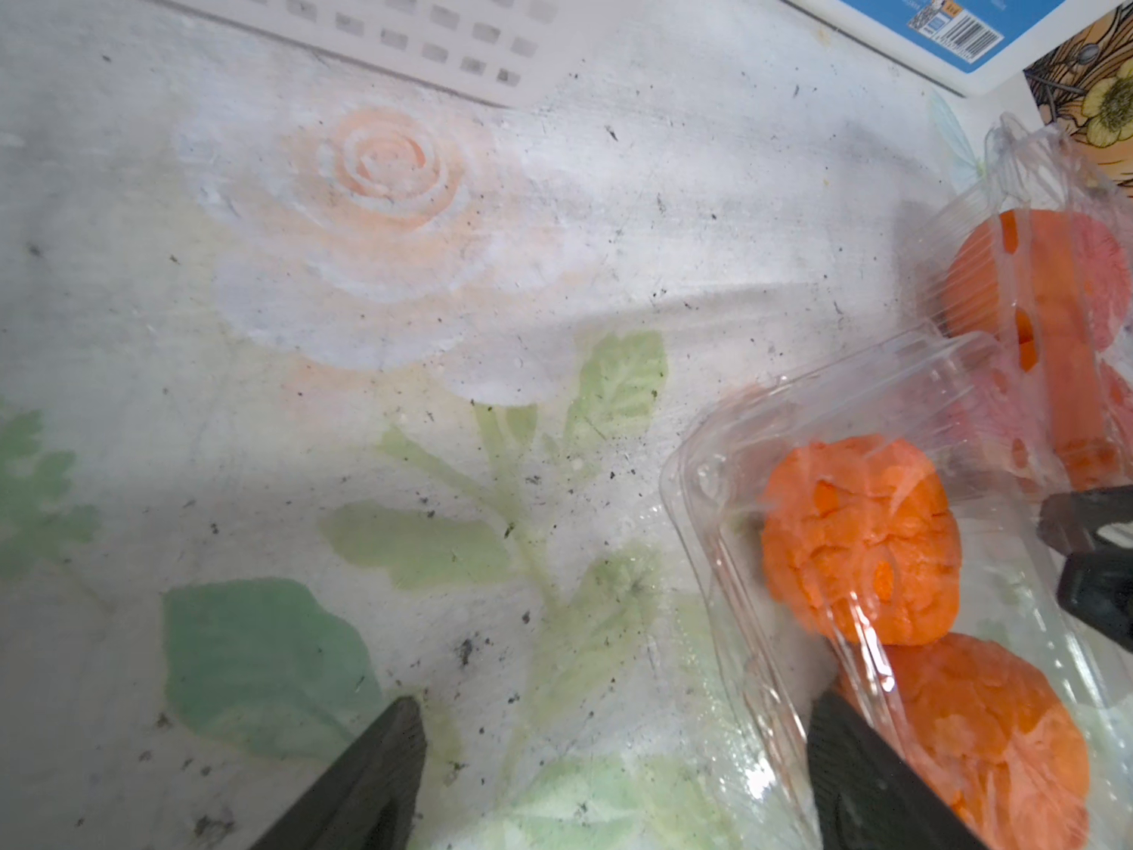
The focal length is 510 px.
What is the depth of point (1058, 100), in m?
0.490
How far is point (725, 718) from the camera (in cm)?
15.7
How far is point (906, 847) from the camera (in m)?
0.066
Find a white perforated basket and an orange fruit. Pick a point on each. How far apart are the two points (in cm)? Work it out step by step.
White perforated basket: at (490, 48), depth: about 13.7 cm
Orange fruit: at (858, 540), depth: about 15.1 cm
Gap in the image plane: about 16.5 cm
Depth gap = 15.1 - 13.7 = 1.4 cm
Straight-line distance = sqrt(gap in the image plane^2 + depth gap^2) = sqrt(16.5^2 + 1.4^2) = 16.6 cm
